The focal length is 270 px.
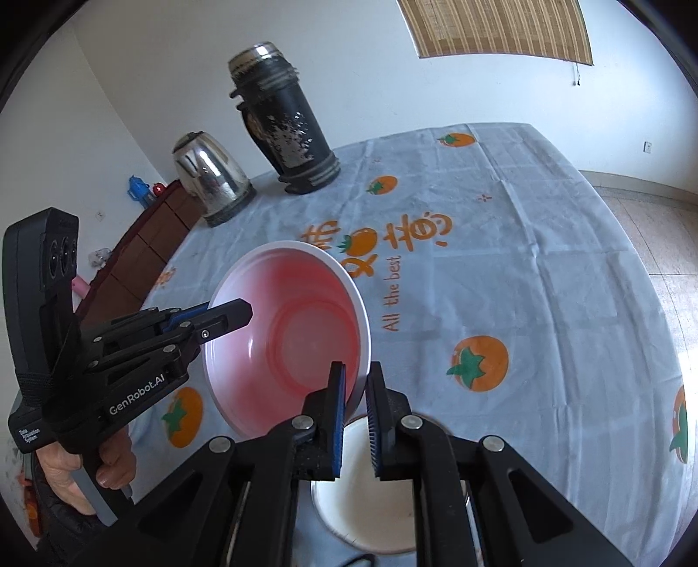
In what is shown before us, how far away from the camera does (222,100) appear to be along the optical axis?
1393 mm

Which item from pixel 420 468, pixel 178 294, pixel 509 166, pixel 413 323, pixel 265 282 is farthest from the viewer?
pixel 178 294

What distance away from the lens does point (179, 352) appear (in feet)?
0.351

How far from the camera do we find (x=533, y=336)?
20.4cm

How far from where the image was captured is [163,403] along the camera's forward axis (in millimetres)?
310

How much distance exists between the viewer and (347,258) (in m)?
0.348

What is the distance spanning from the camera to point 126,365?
0.091 metres

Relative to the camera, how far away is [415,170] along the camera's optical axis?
43.4 centimetres

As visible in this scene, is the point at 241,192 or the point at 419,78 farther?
the point at 419,78

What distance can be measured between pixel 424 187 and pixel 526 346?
293 millimetres

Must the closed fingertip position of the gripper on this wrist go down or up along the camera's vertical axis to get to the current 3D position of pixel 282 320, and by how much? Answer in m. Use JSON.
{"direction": "up", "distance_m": 0.022}

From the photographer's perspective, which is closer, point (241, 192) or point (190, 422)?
point (190, 422)

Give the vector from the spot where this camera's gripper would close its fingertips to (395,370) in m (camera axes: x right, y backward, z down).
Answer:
(0.039, -0.108, 0.027)

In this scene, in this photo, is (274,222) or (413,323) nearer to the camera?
(413,323)

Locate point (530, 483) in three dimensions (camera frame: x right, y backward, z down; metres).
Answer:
(0.049, -0.048, 0.050)

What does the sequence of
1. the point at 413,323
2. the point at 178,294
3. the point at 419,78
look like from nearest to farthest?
the point at 413,323 → the point at 178,294 → the point at 419,78

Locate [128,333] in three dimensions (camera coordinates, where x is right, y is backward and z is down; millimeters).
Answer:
(-149, -132, 22)

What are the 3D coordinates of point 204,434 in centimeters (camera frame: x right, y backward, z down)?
(-17.7, -25.8, 16.2)

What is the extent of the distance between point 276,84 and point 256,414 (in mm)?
485

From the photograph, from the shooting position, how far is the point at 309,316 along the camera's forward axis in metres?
0.183

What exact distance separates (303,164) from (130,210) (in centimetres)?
248.5

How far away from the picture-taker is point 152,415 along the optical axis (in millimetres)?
303

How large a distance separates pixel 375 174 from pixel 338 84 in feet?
4.481

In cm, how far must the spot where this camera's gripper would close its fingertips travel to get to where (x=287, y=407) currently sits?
6.7

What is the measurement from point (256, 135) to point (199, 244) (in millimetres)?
303

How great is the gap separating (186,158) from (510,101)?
5.640 ft

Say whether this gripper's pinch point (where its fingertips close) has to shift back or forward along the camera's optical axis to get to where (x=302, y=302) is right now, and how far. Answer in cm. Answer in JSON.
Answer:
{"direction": "forward", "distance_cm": 5.2}
